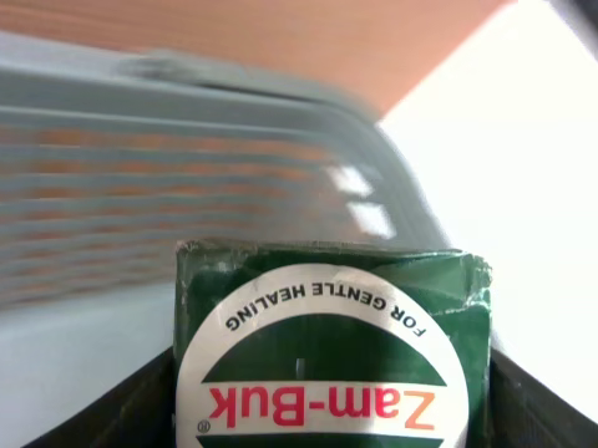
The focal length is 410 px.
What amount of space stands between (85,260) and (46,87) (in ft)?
0.517

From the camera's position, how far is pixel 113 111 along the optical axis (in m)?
0.185

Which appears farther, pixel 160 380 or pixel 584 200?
pixel 584 200

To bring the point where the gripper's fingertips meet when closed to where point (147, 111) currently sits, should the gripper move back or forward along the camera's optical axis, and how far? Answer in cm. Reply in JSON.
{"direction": "forward", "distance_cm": 10.0}

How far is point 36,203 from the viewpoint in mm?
210

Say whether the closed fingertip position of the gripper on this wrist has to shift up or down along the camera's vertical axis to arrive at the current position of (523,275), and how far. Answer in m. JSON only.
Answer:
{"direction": "down", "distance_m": 0.033}

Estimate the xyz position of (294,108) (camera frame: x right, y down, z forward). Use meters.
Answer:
(-0.002, -0.067, 0.236)

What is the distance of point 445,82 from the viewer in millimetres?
547

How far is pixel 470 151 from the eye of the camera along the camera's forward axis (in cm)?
53.7

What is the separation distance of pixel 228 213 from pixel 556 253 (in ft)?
1.313

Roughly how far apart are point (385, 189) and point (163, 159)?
145mm

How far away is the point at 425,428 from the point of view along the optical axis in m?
0.071

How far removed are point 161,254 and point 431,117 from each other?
42.1 cm

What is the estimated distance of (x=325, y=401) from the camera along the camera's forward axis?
72 mm

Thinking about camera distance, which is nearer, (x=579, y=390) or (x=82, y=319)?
(x=82, y=319)

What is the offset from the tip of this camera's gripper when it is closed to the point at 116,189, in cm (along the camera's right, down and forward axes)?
(-10.4, -5.3, 13.1)

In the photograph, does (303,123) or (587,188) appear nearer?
(303,123)

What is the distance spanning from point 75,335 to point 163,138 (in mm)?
213

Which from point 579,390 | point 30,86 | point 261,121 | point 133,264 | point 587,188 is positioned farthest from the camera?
point 579,390

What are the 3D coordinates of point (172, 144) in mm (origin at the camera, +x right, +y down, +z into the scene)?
(-67, -42, 220)

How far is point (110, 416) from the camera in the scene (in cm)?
6.7

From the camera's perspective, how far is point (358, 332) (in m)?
0.074

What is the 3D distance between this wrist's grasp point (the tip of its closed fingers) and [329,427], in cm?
2.4

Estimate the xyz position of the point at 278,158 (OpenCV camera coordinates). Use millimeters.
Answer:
(-14, -45, 283)

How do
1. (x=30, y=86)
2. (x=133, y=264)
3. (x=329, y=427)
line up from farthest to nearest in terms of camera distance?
(x=133, y=264), (x=30, y=86), (x=329, y=427)

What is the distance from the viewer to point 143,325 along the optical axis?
0.370m
